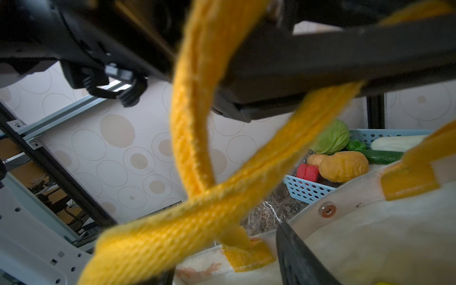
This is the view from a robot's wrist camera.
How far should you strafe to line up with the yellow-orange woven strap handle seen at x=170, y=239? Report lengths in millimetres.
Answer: To line the gripper up with the yellow-orange woven strap handle seen at x=170, y=239, it needs to move 14 mm to the left.
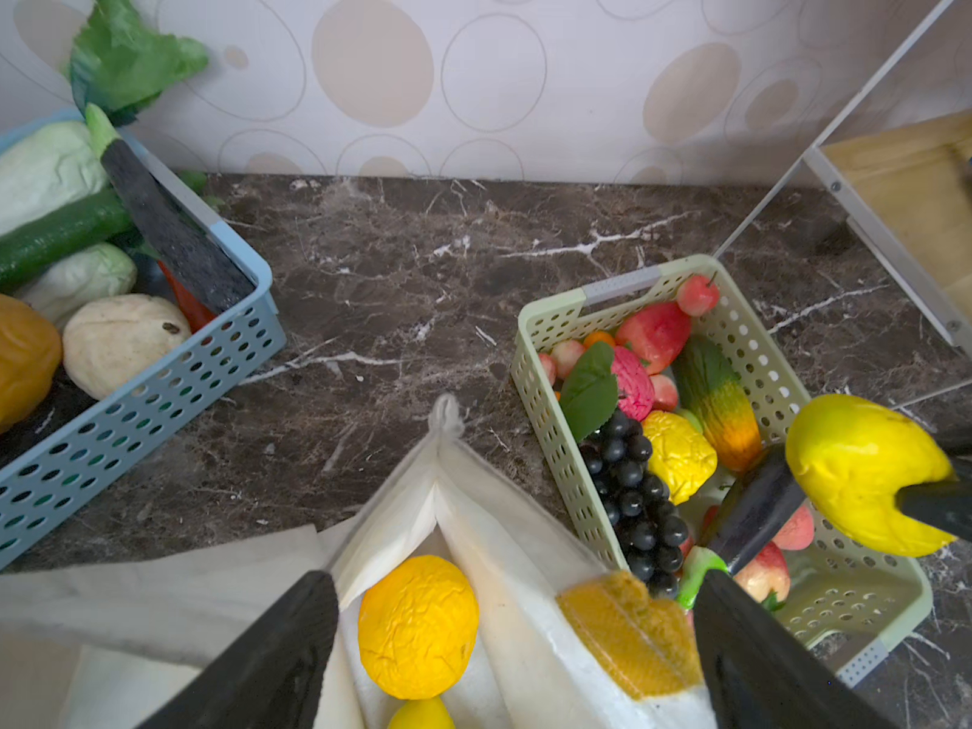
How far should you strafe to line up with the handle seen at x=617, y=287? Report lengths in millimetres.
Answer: To line the gripper up with the handle seen at x=617, y=287, it needs to move 90 mm to the right.
